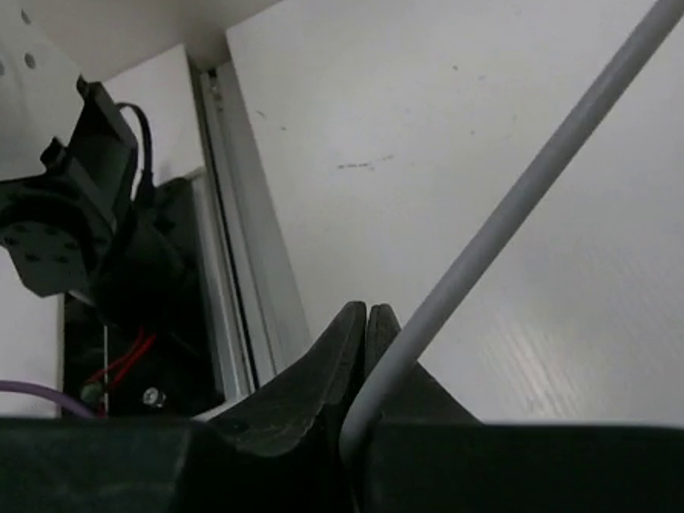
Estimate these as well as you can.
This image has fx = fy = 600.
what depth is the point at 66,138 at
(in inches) 11.4 in
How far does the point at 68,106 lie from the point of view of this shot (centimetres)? 29.5 cm
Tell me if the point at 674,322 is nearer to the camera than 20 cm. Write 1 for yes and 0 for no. 0
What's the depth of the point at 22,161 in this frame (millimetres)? 277 mm
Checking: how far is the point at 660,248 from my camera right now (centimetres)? 29.7 cm
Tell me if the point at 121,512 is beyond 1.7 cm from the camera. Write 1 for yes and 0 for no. 1
